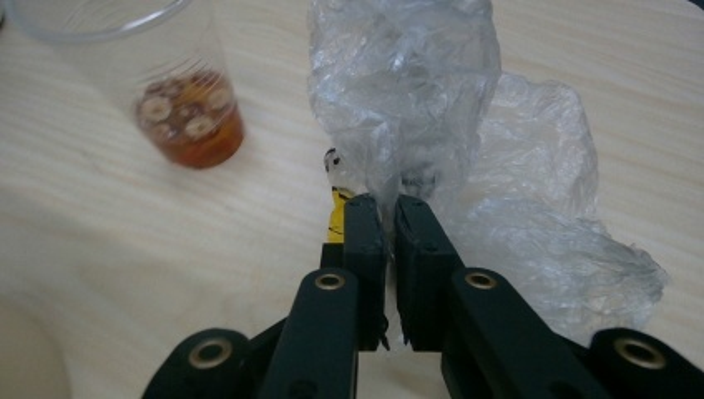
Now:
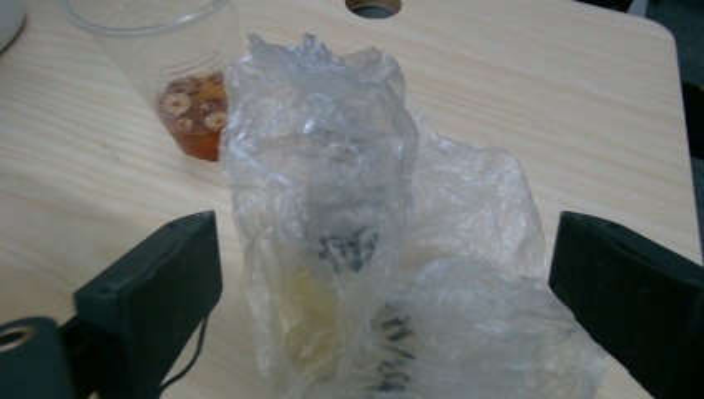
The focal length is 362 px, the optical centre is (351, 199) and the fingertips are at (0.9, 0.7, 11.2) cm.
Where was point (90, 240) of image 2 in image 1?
[66, 259]
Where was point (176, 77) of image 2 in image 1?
[155, 80]
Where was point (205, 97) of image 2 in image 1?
[186, 101]
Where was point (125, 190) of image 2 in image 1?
[104, 202]
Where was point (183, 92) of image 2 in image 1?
[164, 96]
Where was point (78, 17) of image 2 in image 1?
[33, 25]
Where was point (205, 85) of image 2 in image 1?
[187, 87]
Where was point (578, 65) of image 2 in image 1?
[600, 54]
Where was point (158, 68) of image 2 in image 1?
[133, 73]
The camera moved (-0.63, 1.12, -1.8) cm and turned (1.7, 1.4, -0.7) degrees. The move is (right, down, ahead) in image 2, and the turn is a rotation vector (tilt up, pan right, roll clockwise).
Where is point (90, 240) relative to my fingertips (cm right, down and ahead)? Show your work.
Match in image 1: (66, 259)
Lens distortion: small
Corrected for the turn = (66, 259) rotated by (-1.7, -1.4, 0.7) degrees = (49, 268)
Parallax in x = 49 − 90 = -41 px
Pixels from centre = 49 − 351 = -302 px
Depth = (focal length × move right − pixels from centre × move ahead) ÷ parallax = (362 × (-0.63) − (-302) × (-1.8)) ÷ (-41) = (-228.06 − 543.6) ÷ (-41) = -771.66 ÷ (-41) = 18.8 cm
Right of the camera ≈ -13.7 cm
Down from the camera ≈ 2.2 cm
Offset = (right, down, depth) − fingertips = (-13.7, 2.2, 18.8) − (0.9, 0.7, 11.2) = (-14.6, 1.5, 7.6) cm
Between the fingers? no
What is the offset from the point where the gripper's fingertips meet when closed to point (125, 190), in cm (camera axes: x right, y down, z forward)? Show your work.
Match in image 1: (104, 202)
Lens distortion: small
Corrected for the turn = (104, 202) rotated by (-1.7, -1.4, 0.7) degrees = (91, 210)
Parallax in x = 91 − 125 = -34 px
Pixels from centre = 91 − 351 = -260 px
Depth = (focal length × move right − pixels from centre × move ahead) ÷ parallax = (362 × (-0.63) − (-260) × (-1.8)) ÷ (-34) = (-228.06 − 468) ÷ (-34) = -696.06 ÷ (-34) = 20.5 cm
Right of the camera = (x − centre x) × depth ÷ focal length = (125 − 351) × 20.5 ÷ 362 = -12.8 cm
Down from the camera = (y − centre y) × depth ÷ focal length = (190 − 199) × 20.5 ÷ 362 = -0.5 cm
Offset = (right, down, depth) − fingertips = (-12.8, -0.5, 20.5) − (0.9, 0.7, 11.2) = (-13.7, -1.2, 9.3) cm
Between the fingers? no
